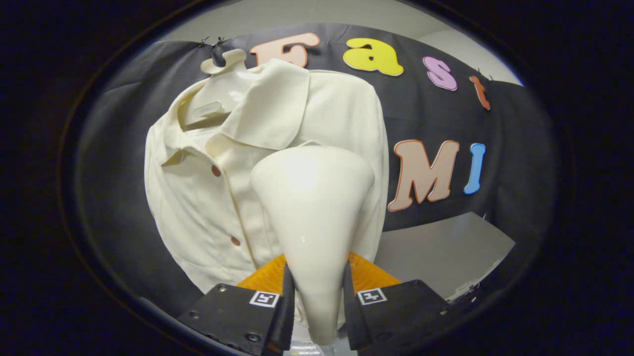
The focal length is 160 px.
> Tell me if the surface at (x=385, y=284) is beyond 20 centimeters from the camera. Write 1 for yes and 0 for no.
0
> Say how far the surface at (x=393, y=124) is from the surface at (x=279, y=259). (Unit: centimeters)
Best guess: 54.0 centimeters.
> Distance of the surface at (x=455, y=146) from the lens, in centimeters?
49.1 centimeters from the camera.
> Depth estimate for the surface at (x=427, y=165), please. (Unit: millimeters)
Approximately 514 millimeters.
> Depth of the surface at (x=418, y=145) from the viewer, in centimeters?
49.0 centimeters or so.
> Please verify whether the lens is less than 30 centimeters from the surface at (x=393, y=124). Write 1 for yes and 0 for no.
0
